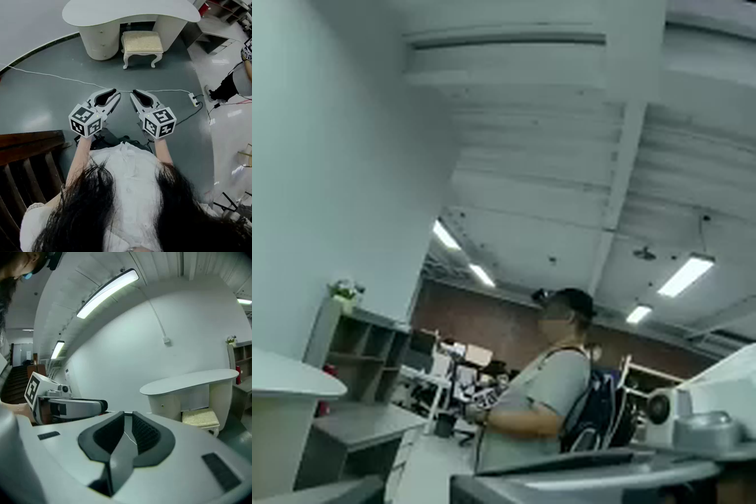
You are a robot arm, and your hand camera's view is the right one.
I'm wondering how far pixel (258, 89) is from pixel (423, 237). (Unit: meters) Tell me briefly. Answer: Straight-line distance, pixel (423, 237) to pixel (258, 89): 1.60 meters.
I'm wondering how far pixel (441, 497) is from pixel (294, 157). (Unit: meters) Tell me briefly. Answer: Straight-line distance, pixel (294, 157) to pixel (441, 497): 2.65 meters.
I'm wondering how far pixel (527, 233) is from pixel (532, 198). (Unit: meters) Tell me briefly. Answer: Straight-line distance, pixel (532, 198) to pixel (527, 233): 0.95 meters.
